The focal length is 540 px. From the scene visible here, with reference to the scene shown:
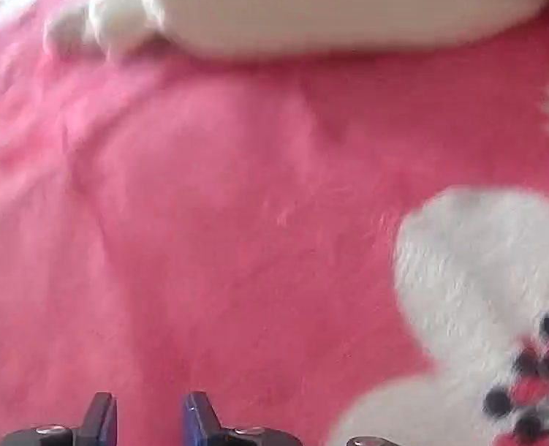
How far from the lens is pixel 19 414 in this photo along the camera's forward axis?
19.1cm

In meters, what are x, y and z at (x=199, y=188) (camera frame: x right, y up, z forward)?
(-0.037, 0.018, 0.275)

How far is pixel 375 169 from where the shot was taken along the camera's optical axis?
261 millimetres

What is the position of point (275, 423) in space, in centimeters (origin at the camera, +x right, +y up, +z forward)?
(0.2, -6.8, 17.9)

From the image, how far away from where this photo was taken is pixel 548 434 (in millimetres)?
149

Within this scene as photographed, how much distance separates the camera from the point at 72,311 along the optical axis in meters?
0.226

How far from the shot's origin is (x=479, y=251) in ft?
0.691

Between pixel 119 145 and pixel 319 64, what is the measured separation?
0.442 feet

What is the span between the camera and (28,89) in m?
0.429

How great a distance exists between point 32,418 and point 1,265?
10.1 centimetres

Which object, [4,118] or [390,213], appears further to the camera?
[4,118]

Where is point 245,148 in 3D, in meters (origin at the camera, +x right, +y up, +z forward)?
(-0.015, 0.040, 0.292)

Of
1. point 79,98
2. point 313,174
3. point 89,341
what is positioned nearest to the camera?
point 89,341

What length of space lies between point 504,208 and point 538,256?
3.1cm

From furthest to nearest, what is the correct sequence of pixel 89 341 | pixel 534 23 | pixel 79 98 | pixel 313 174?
pixel 79 98, pixel 534 23, pixel 313 174, pixel 89 341

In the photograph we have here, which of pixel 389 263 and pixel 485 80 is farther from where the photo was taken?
pixel 485 80

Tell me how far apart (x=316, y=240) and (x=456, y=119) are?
108mm

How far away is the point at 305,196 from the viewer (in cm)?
25.6

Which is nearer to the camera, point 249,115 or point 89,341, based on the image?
point 89,341

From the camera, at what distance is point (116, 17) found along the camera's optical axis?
40.9cm

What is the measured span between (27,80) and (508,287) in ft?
1.388

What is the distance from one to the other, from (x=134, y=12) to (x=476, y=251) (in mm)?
322

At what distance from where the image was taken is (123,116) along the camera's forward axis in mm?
344
